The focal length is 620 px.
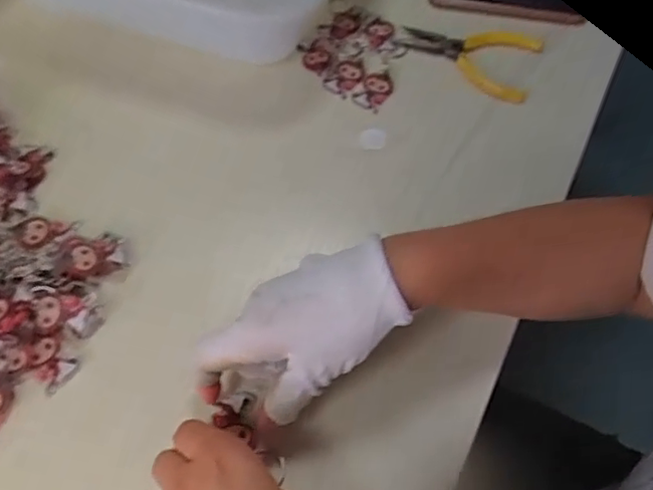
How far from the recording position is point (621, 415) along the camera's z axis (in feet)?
1.890

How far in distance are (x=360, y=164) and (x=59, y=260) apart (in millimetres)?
231

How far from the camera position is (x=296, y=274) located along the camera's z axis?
1.136 feet

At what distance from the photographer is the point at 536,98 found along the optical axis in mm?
520

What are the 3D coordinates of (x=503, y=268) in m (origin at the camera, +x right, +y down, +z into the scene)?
(0.101, 0.013, 0.354)

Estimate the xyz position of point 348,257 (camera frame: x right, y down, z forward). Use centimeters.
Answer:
(1.2, 0.7, 34.3)

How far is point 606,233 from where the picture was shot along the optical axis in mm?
367

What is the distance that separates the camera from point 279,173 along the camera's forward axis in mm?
477

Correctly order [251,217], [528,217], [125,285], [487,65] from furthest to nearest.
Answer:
[487,65], [251,217], [125,285], [528,217]

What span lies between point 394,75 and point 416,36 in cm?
5.0

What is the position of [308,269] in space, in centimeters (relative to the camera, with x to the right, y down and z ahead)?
(-1.0, 1.4, 34.5)

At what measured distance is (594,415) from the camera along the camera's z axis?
58.2 centimetres

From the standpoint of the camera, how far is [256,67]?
51.6cm

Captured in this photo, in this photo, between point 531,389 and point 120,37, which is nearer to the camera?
point 120,37

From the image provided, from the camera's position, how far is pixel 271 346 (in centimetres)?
33.1

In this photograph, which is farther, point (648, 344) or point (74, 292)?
point (648, 344)

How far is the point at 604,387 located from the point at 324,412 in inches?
13.10

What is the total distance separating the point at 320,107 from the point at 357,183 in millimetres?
72

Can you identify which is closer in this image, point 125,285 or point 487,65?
point 125,285

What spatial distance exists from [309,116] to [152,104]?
0.476 ft

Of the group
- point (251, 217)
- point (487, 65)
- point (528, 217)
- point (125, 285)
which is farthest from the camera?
point (487, 65)

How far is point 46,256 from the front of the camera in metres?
0.413

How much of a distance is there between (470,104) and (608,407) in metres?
0.310
